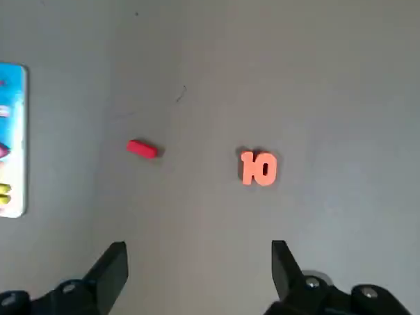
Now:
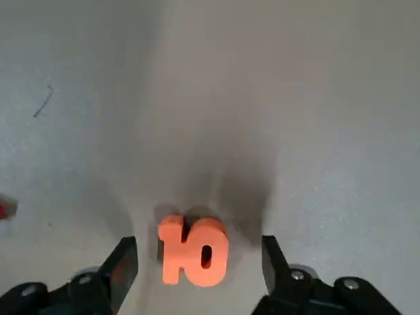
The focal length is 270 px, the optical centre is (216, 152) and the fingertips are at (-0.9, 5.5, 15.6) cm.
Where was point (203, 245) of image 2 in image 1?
[263, 163]
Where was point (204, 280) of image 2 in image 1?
[264, 181]
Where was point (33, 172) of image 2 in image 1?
[173, 131]
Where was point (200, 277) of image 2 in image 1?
[262, 179]
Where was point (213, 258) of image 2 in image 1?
[268, 169]
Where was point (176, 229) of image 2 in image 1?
[250, 155]
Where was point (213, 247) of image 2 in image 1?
[268, 163]
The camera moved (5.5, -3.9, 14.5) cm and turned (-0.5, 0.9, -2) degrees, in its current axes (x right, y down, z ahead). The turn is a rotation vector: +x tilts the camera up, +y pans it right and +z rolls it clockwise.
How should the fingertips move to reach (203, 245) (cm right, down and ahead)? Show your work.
Match in image 1: (263, 163)
Lens distortion: small
Without the rotation = (263, 163) rotated by (0.5, -0.9, 2) degrees = (258, 162)
Parallax in y = 162 - 245 = -83 px
Pixels from centre = 162 - 152 = 10 px
Depth = (focal length * move down - pixels from centre * move ahead) / parallax = (270 * (-3.9) - 10 * 14.5) / (-83) = (-1053 - 145) / (-83) = -1198 / (-83) = 14.4 cm
Right of the camera = (x - centre x) * depth / focal length = (203 - 216) * 14.4 / 270 = -0.7 cm
Down from the camera = (y - centre y) * depth / focal length = (245 - 152) * 14.4 / 270 = 5.0 cm
Offset = (right, down, depth) - fingertips = (-0.7, 5.0, 14.4) - (-0.9, 5.5, 15.6) = (0.2, -0.5, -1.2) cm
Is that point where the fingertips would close? yes
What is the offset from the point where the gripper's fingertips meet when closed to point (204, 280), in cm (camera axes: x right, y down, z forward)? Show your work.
Match in image 1: (264, 181)
Lens distortion: small
Without the rotation = (264, 181) rotated by (0.5, -0.9, 2) degrees = (259, 180)
Parallax in y = 180 - 280 = -100 px
Pixels from centre = 180 - 152 = 28 px
Depth = (focal length * move down - pixels from centre * move ahead) / parallax = (270 * (-3.9) - 28 * 14.5) / (-100) = (-1053 - 406) / (-100) = -1459 / (-100) = 14.6 cm
Right of the camera = (x - centre x) * depth / focal length = (204 - 216) * 14.6 / 270 = -0.6 cm
Down from the camera = (y - centre y) * depth / focal length = (280 - 152) * 14.6 / 270 = 6.9 cm
Offset = (right, down, depth) - fingertips = (-0.6, 6.9, 14.6) - (-0.9, 5.5, 15.6) = (0.3, 1.4, -1.0) cm
Is that point where the fingertips would close? maybe
